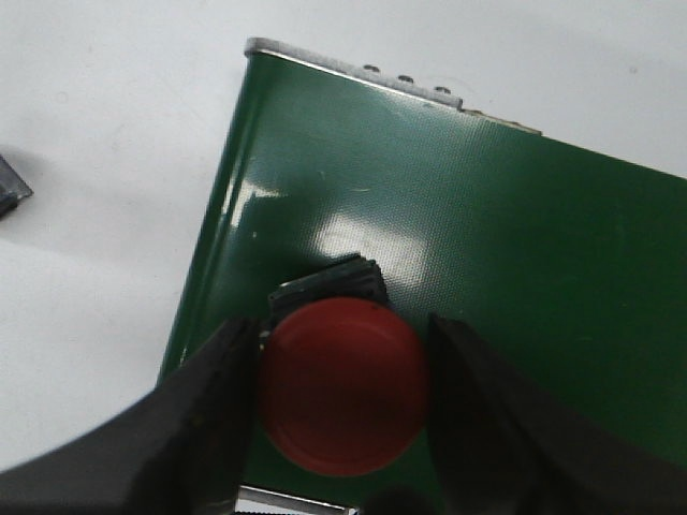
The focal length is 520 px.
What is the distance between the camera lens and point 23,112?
248 mm

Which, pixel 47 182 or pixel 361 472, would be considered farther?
pixel 47 182

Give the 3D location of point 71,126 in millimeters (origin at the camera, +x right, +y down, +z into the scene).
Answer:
(-129, -51, 250)

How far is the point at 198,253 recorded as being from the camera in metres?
0.192

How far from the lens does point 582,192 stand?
0.196m

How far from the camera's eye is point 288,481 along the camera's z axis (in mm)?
190

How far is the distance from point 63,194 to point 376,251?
0.158m

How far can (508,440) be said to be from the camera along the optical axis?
7.8 cm

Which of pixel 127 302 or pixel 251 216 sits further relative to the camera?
pixel 127 302

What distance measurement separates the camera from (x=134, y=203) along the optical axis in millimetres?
253

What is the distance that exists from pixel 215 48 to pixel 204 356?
19.6 cm

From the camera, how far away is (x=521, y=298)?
0.641 feet

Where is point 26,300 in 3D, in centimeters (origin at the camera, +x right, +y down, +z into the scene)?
(-15.0, 3.2, 25.0)

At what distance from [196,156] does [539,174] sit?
15.7 cm

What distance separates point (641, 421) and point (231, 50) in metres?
0.237

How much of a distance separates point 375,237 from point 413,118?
1.79 inches

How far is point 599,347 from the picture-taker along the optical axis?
19.8 centimetres

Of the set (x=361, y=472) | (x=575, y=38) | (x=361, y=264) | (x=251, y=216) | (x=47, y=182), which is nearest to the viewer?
(x=361, y=472)

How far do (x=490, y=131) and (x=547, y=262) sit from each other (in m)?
0.053

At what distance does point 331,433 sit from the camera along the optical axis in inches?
4.43

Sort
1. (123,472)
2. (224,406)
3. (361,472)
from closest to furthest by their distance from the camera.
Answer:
1. (123,472)
2. (224,406)
3. (361,472)

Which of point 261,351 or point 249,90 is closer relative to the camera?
point 261,351

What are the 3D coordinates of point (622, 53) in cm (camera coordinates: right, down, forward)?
(14.2, -9.3, 27.2)
